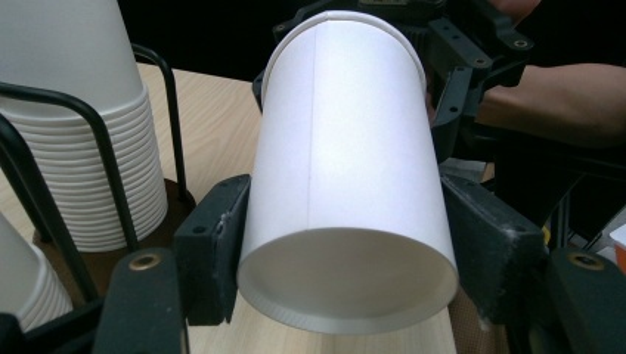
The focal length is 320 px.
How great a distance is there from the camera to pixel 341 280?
0.074 metres

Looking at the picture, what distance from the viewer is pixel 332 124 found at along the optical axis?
75 millimetres

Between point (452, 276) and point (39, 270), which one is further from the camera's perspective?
point (39, 270)

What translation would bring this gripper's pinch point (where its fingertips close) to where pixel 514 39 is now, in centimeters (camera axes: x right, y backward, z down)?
(8.2, -3.1, -7.1)

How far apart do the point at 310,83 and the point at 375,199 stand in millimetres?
41

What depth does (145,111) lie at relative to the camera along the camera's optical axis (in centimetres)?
19.6

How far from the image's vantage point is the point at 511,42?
0.144 metres

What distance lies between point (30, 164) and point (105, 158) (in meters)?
0.038

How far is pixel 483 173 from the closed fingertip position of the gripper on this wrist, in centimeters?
182.2

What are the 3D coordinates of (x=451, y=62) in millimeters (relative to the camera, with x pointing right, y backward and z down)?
(65, -150, -54)

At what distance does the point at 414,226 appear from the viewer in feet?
0.203

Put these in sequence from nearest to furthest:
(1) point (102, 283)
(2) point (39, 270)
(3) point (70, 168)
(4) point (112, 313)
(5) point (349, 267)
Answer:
(4) point (112, 313), (5) point (349, 267), (2) point (39, 270), (3) point (70, 168), (1) point (102, 283)

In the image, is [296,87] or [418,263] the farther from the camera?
[296,87]

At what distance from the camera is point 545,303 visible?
57mm

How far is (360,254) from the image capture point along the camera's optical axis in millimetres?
65

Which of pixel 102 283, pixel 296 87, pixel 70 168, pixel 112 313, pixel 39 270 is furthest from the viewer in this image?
pixel 102 283

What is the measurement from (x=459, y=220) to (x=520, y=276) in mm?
18

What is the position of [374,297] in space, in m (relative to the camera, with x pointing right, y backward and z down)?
(0.015, -0.079, 0.030)

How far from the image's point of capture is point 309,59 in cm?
9.5

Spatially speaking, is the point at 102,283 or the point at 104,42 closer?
the point at 104,42

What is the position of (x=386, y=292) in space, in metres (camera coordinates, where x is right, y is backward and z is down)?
(0.017, -0.077, 0.028)

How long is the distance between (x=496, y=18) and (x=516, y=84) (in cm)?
3.3

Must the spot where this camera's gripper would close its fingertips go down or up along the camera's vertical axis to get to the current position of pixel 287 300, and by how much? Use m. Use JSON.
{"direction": "down", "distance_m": 0.024}

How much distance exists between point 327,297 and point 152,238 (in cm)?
19.1

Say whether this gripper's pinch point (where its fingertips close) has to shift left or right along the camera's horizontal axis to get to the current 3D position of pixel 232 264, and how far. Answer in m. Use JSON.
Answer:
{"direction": "left", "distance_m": 0.029}

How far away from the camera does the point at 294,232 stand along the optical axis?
2.39 inches
